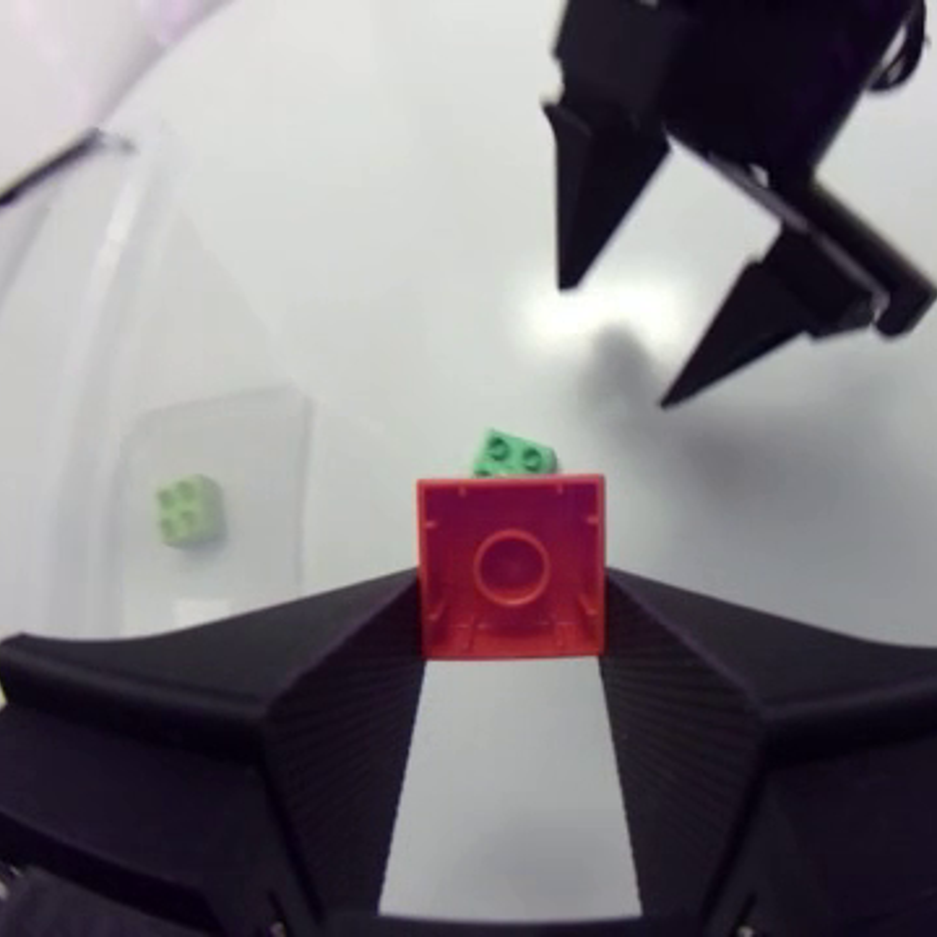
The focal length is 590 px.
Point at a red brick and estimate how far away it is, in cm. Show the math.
Position in the image: (514, 563)
Opposite edges: (417, 571), (602, 565)
Size in the image = sqrt((602 - 417)**2 + (571 - 565)**2) = 185 px
True size ~ 3.3 cm
Depth = focal length * true size / size in the image = 590 * 3.3 / 185 = 10.5 cm
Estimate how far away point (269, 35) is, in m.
0.49
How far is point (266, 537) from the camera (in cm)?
25.3
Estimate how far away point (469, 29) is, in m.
0.42
